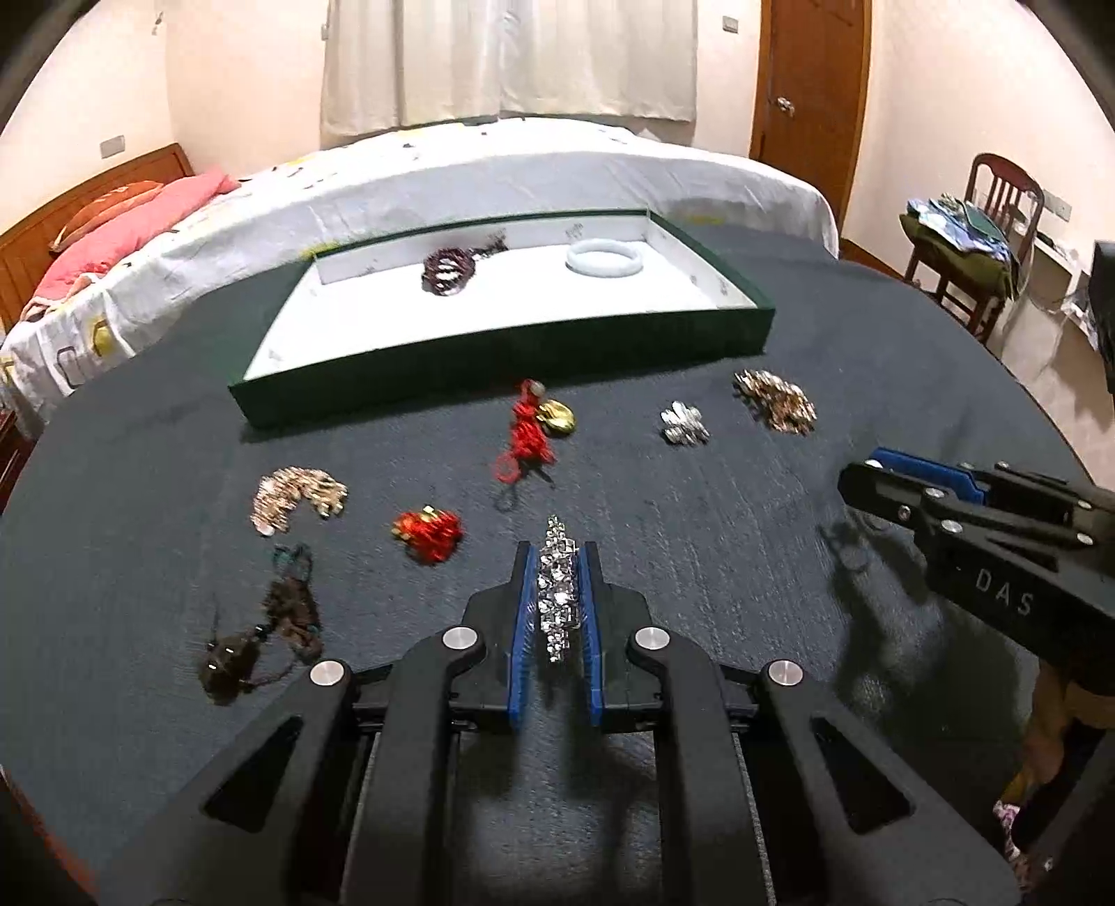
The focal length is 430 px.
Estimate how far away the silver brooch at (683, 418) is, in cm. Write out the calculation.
Real size ~ 2.0 cm
Endpoints: (682, 402), (686, 444)
Apparent size = sqrt((686 - 682)**2 + (444 - 402)**2) = 42 px
Distance from the camera = focal length * real size / apparent size = 430 * 2.0 / 42 = 20.5 cm
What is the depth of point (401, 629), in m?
0.137
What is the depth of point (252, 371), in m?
0.209
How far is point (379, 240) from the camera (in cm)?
32.9
